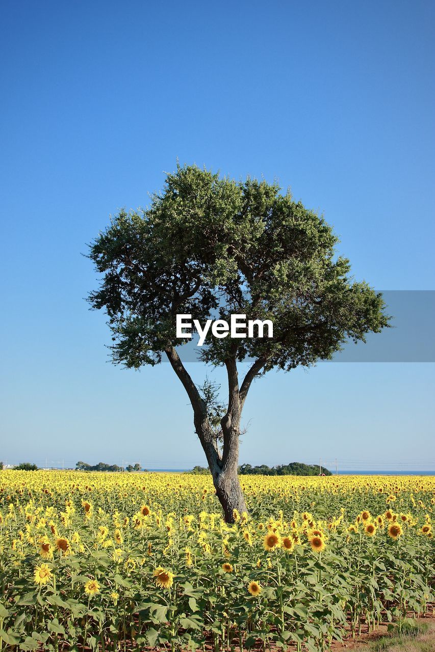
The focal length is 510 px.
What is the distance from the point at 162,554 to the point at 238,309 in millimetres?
8451

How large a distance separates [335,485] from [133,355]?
1188 cm

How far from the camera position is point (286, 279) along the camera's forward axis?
12609 mm

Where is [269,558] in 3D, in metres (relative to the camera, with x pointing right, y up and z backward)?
(0.57, -2.56, -5.59)

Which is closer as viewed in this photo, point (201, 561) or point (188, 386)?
point (201, 561)

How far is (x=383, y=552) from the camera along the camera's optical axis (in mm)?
6961

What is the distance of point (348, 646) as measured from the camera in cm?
589

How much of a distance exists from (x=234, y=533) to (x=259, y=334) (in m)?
7.07

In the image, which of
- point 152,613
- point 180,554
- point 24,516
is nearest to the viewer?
point 152,613

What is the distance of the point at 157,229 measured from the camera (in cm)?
1326

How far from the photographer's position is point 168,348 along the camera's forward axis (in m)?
13.6

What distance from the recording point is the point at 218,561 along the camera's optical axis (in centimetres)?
575

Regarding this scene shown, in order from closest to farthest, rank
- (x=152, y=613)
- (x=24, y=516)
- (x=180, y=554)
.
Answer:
(x=152, y=613)
(x=180, y=554)
(x=24, y=516)

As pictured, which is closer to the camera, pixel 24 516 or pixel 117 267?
pixel 24 516

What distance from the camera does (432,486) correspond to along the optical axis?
70.0ft

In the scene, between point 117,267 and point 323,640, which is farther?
point 117,267

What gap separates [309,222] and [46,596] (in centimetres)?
1102

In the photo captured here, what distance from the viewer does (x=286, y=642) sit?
5523 millimetres

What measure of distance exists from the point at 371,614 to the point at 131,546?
11.0ft

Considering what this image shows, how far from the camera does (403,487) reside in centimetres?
2008

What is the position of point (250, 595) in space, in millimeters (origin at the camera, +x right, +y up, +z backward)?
(340, -2768, -5223)

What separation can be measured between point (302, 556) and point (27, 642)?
2912 millimetres

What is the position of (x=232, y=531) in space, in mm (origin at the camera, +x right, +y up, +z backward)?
(194, -2705, -6684)
